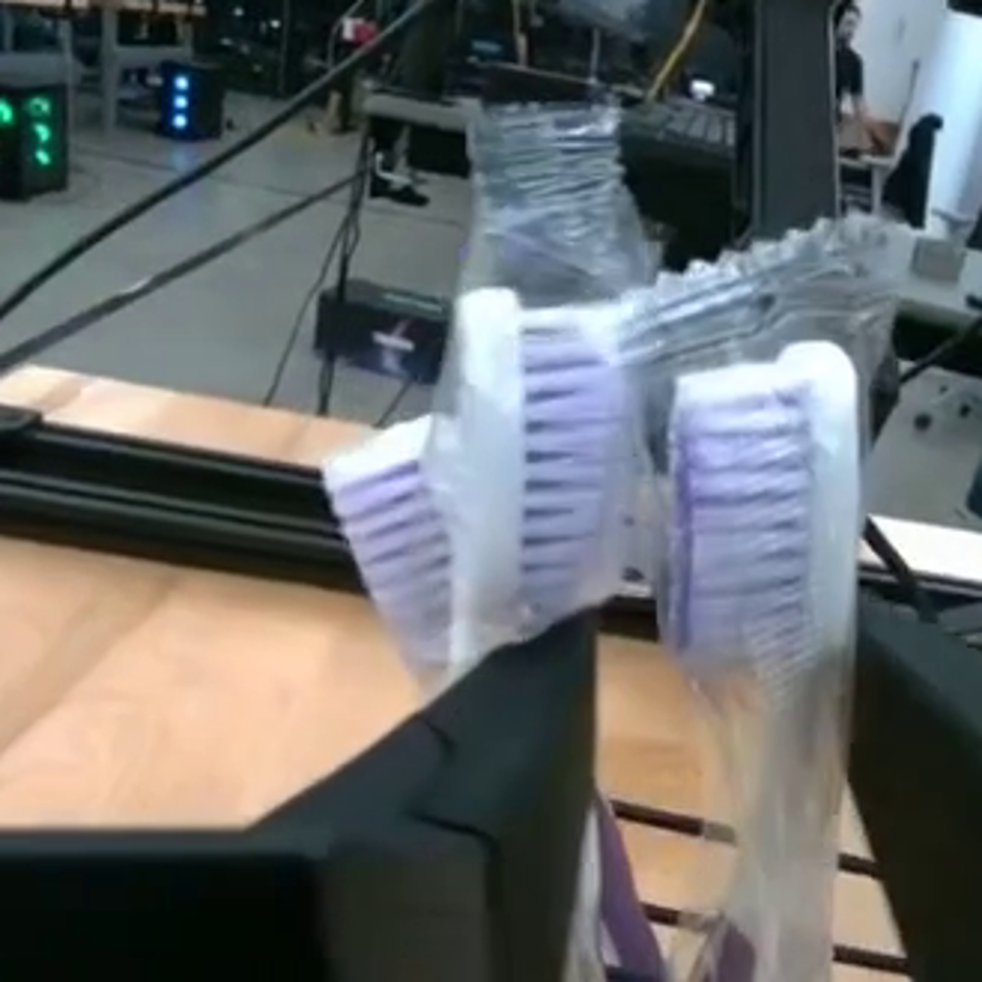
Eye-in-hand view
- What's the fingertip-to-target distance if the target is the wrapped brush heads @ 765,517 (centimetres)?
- Close to 2.0 centimetres.
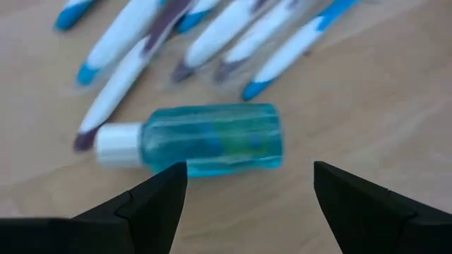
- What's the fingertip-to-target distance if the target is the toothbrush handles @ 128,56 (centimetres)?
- Close to 9.0 centimetres.
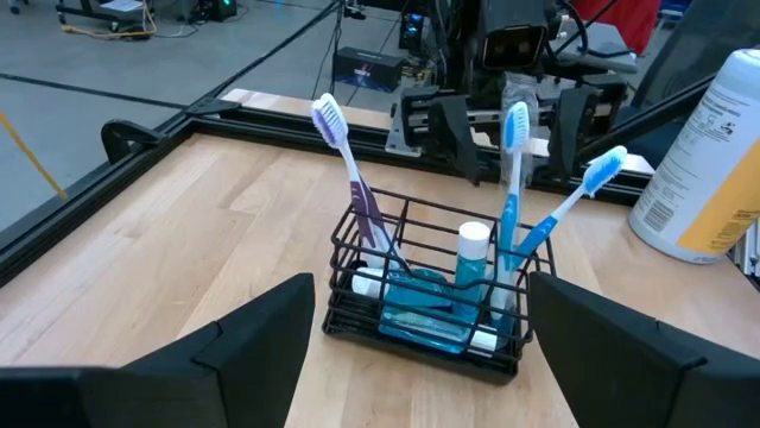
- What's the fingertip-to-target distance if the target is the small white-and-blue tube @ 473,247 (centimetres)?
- Close to 18.1 centimetres.
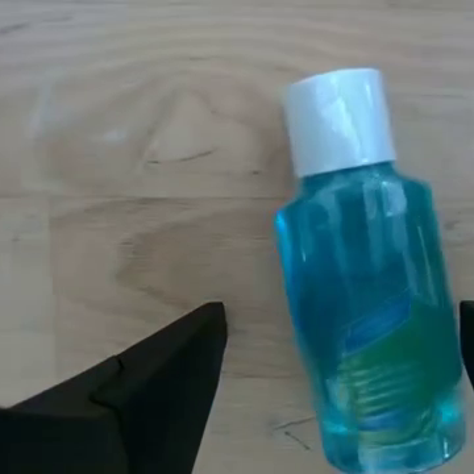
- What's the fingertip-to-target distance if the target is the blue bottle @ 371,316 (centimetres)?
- Close to 2.0 centimetres.
